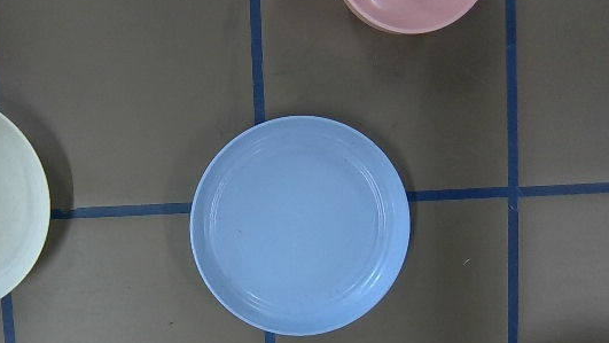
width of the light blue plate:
0.202m
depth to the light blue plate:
0.502m
